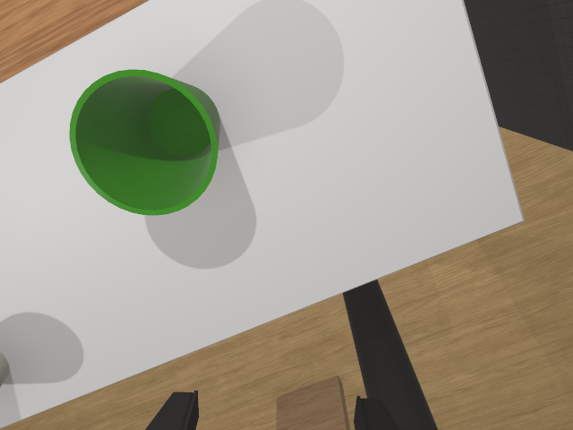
[request] I want to know how far the cup at (145,141) is from the camera. (Unit: cm) Roughly is fine. Reply in plain English.
[reply] Looks like 27 centimeters.
[request] I'm trying to tell which is farther from the camera, the spot at (380,210) or the spot at (484,20). Reply in plain English.
[reply] The spot at (484,20) is the farther one.
[request] Taking depth into account, what's the distance between the spot at (484,20) and the cup at (145,141) (cm)? Roughly is fine. Reply in plain English.
[reply] About 39 centimeters apart.
[request] Which would the camera see as farther away: the spot at (23,425) or the spot at (8,322)? Reply in plain English.
[reply] The farther one is the spot at (23,425).
[request] Say how far the spot at (482,321) is from the spot at (23,425). (Unit: cm) Roughly is fine. Reply in plain English.
[reply] approx 176 centimeters
[request] Which of these two is further from the camera: the spot at (470,95), the spot at (482,321)? Reply in plain English.
[reply] Looks like the spot at (482,321).
[request] Give an estimate of the distance between the spot at (163,389) and the spot at (8,322). (Unit: cm) Roughly is fine. Reply in plain English.
[reply] It's about 130 centimeters.
